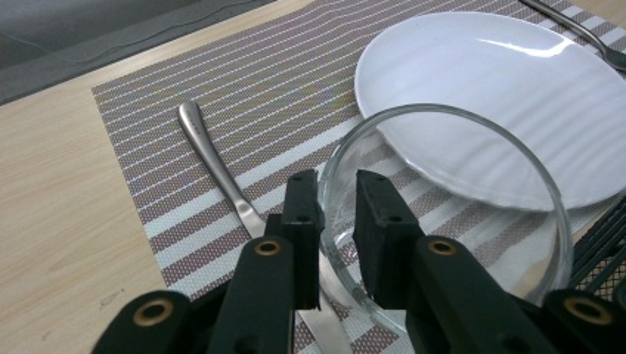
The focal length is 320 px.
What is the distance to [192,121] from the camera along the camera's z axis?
243 mm

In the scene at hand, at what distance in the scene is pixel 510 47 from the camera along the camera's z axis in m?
0.279

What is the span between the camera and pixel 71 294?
0.586ft

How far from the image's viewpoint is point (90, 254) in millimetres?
191

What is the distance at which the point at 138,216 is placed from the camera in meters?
0.204

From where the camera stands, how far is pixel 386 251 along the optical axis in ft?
0.261

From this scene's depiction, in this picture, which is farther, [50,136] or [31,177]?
[50,136]

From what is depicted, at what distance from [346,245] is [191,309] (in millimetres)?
134

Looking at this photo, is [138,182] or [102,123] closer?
[138,182]

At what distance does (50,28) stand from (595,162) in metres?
1.905

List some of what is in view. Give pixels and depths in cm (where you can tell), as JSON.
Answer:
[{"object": "striped placemat", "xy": [244, 95], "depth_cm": 26.1}, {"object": "knife", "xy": [222, 173], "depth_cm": 21.5}, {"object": "glass bowl", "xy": [451, 214]}]

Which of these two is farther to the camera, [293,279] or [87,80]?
[87,80]

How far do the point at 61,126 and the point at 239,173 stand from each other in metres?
0.152

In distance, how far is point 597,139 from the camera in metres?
0.223

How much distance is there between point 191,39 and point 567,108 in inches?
12.88

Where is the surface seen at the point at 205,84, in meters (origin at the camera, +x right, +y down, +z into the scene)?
(-0.090, -0.078, 0.269)

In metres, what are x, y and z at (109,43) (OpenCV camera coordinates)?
(-0.859, -0.571, 1.348)

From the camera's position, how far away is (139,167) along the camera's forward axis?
22.4cm
